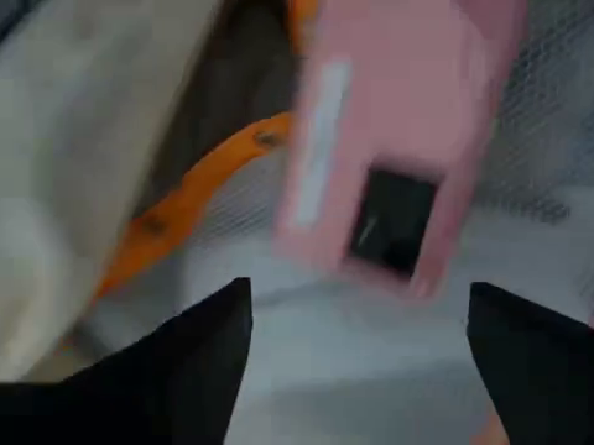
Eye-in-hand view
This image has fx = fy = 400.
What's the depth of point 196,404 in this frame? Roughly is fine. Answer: Roughly 0.07 meters.
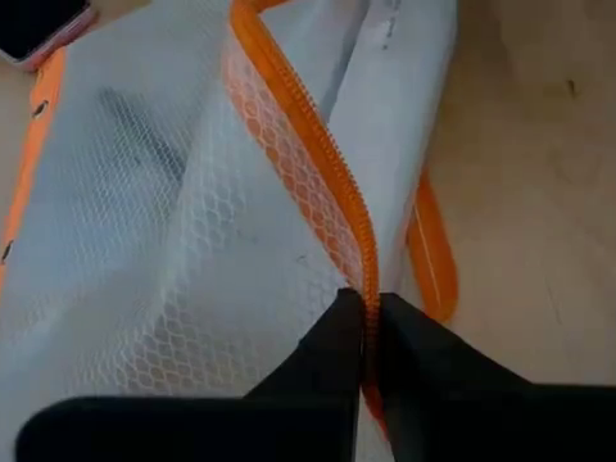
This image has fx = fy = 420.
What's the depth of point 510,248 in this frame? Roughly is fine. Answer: Roughly 0.18 meters.
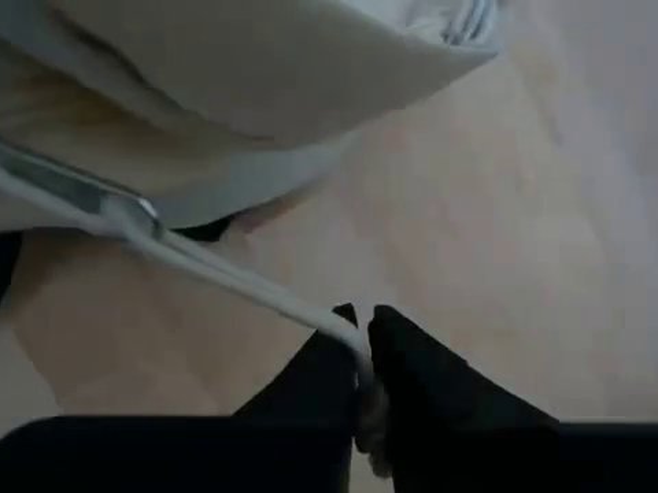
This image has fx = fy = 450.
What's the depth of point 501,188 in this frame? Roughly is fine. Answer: Roughly 0.24 meters.
